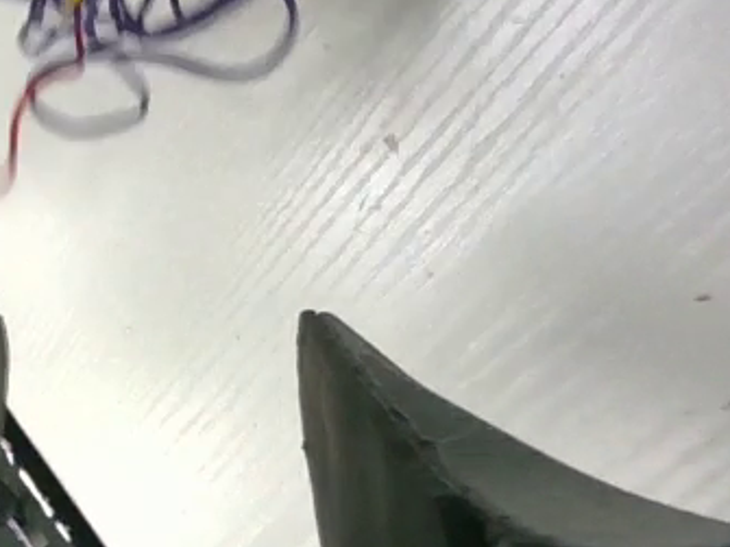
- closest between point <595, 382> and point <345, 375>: Point <345, 375>.
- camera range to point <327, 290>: 9 in.
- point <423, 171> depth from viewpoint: 9 in.
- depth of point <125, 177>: 10 in.
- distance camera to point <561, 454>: 8 in.
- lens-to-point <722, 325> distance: 8 in.
